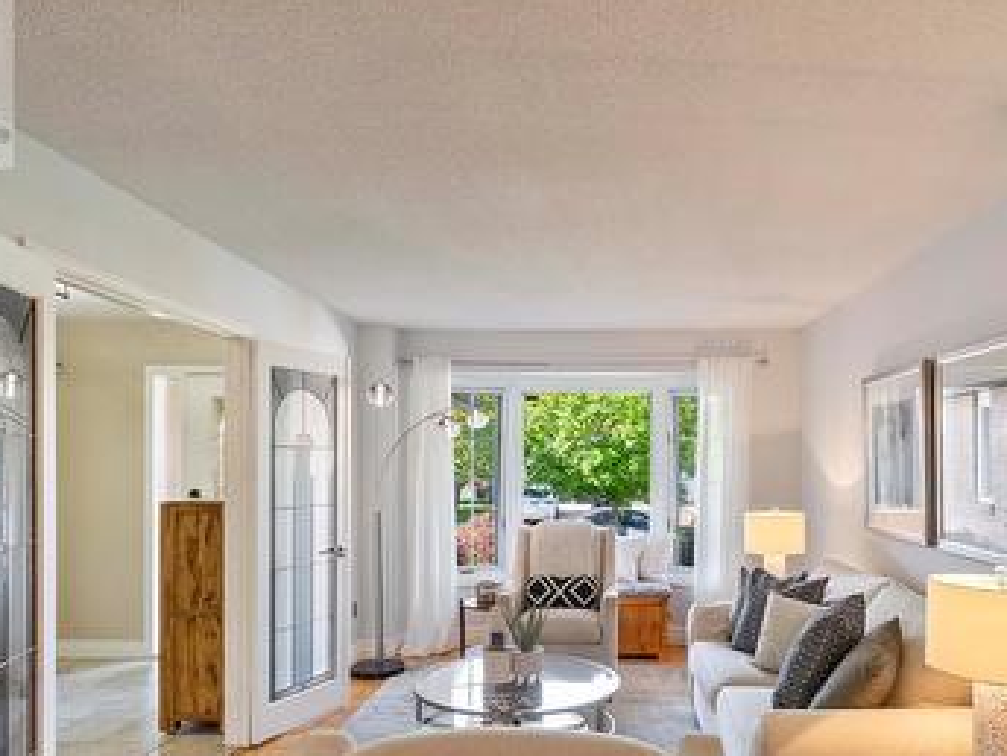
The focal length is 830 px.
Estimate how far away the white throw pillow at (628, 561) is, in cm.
644.5
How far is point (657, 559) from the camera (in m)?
6.492
